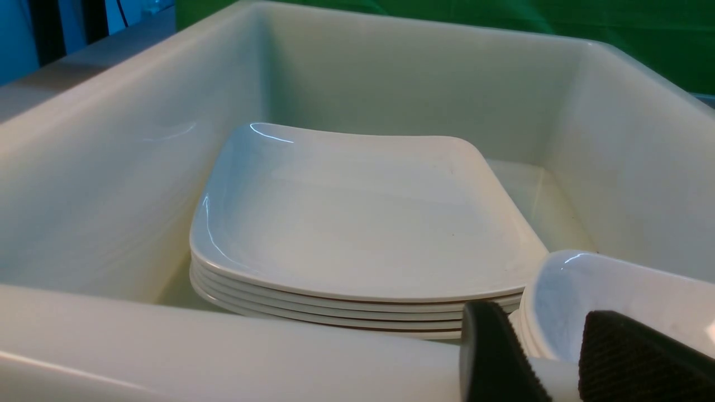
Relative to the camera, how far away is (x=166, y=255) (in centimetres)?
34.4

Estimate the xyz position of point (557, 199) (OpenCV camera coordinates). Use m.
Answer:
(0.194, -0.008, 0.499)

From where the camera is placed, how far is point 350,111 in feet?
1.77

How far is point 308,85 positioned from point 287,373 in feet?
1.45

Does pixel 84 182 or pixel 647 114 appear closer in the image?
pixel 84 182

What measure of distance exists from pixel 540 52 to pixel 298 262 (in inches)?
12.91

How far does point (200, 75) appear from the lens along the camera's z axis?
382 mm

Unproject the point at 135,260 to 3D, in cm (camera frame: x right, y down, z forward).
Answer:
(-13.7, 3.2, 30.8)

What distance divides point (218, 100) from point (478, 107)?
0.868 feet

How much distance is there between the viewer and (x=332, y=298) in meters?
0.29

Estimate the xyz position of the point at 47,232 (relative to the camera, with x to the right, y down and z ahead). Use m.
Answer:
(-0.145, 0.012, 0.236)

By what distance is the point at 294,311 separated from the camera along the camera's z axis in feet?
0.97

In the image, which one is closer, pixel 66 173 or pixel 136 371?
pixel 136 371

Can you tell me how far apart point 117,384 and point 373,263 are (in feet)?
0.73

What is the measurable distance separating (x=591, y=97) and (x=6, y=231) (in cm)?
45.5

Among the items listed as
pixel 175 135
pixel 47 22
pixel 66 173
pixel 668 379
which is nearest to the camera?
pixel 668 379

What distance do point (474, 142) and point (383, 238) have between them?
23.9 centimetres

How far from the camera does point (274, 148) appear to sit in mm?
453

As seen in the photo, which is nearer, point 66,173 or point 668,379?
point 668,379

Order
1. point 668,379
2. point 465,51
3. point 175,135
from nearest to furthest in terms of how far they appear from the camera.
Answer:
point 668,379 < point 175,135 < point 465,51

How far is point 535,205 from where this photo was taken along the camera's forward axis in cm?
49.6

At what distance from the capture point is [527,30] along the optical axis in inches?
21.38

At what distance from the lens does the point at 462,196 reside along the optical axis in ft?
1.33
